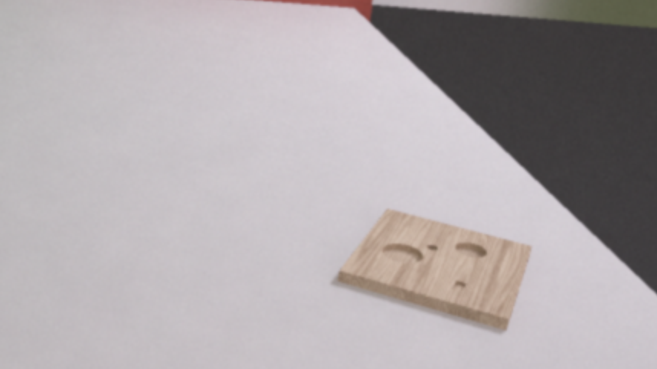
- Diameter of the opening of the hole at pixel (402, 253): 0.039 metres
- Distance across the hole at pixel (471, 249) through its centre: 0.031 metres
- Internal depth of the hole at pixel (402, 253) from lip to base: 0.007 metres
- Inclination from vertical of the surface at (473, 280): 89 deg
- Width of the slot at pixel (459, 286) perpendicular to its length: 0.010 metres
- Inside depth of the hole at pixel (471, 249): 0.007 metres
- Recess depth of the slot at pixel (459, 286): 0.004 metres
